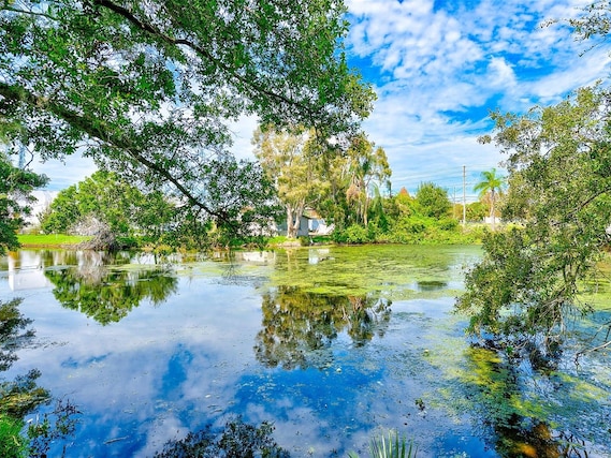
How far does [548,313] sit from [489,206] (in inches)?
1755

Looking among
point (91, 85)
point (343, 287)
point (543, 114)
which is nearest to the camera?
point (91, 85)

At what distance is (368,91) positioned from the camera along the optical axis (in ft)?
15.9

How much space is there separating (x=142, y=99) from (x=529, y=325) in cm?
519

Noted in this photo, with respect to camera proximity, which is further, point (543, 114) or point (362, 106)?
point (543, 114)

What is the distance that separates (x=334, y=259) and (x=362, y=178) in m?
14.8

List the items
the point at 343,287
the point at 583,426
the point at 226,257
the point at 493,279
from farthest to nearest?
the point at 226,257, the point at 343,287, the point at 493,279, the point at 583,426

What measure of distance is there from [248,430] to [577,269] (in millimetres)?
3744

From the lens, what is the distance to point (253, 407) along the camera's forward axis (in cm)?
465

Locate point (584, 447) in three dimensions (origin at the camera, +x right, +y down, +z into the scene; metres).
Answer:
(2.70, 2.12, 3.65)

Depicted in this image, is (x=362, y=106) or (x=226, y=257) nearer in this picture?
(x=362, y=106)

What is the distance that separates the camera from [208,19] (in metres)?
3.64

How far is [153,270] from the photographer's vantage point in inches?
680

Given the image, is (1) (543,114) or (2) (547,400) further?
(1) (543,114)

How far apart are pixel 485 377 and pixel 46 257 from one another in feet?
83.2

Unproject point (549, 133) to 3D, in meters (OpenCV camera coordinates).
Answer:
(3.70, -1.45, 5.73)

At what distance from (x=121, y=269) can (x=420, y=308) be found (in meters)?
13.9

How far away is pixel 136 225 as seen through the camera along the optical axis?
5517 millimetres

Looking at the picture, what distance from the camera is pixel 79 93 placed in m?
3.39

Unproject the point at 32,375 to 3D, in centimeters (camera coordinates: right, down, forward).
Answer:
(-399, 215, 563)

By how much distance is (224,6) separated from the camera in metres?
3.92

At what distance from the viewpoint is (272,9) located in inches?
146

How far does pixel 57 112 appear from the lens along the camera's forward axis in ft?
12.7
